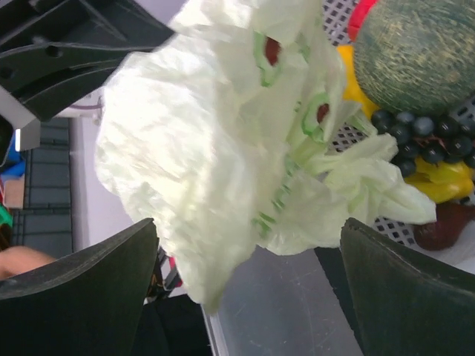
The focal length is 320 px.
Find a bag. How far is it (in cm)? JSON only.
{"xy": [191, 148], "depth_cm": 15.2}
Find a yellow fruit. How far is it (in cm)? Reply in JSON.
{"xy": [442, 185], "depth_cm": 29.4}
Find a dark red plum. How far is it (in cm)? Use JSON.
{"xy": [445, 226], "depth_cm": 30.4}
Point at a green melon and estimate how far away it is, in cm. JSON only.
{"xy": [424, 52], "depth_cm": 24.7}
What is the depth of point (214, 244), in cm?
16.0
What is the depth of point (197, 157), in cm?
15.1
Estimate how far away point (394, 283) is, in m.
0.091
